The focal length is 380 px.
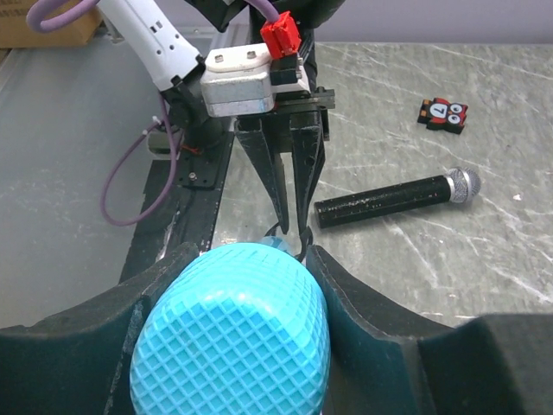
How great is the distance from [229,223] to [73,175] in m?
0.291

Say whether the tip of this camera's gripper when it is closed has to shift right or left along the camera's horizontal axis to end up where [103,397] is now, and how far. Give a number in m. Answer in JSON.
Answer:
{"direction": "left", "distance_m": 0.020}

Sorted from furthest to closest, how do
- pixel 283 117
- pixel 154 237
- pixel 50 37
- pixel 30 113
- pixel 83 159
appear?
pixel 50 37 → pixel 30 113 → pixel 83 159 → pixel 154 237 → pixel 283 117

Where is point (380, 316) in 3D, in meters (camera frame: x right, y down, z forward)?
(0.021, 0.022, 0.077)

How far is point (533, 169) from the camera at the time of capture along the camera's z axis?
56.8 centimetres

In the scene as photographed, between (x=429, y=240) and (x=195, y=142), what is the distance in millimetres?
378

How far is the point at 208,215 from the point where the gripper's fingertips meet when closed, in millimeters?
429

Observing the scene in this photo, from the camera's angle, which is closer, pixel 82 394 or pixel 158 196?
pixel 82 394

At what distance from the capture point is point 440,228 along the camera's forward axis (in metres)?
0.533

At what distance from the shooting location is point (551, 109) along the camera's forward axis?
0.618 m

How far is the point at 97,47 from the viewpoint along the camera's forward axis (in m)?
0.777

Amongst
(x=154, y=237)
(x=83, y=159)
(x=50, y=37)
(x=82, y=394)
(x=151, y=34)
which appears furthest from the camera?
(x=50, y=37)

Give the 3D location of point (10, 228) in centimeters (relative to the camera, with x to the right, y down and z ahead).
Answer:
(-42.4, 3.4, 58.0)

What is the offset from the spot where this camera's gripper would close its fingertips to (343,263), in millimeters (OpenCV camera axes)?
(102, 58, 370)

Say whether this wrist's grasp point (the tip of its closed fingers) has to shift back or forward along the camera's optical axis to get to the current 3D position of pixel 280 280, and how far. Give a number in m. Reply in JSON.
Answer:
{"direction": "back", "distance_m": 0.056}

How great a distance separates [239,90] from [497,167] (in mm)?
502

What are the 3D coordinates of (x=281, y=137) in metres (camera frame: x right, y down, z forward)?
(0.004, -0.057, 0.306)

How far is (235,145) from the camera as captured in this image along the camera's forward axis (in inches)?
24.85

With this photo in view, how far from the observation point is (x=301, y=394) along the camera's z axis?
8.2 centimetres

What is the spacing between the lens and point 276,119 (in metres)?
0.278

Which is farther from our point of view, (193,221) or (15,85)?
(15,85)

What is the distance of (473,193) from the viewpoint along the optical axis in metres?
0.516

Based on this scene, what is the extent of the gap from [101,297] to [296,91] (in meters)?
0.201

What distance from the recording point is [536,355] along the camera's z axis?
32mm

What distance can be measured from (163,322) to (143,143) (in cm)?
61.2

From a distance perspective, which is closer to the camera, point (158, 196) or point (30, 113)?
point (158, 196)

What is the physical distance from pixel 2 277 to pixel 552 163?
0.841 meters
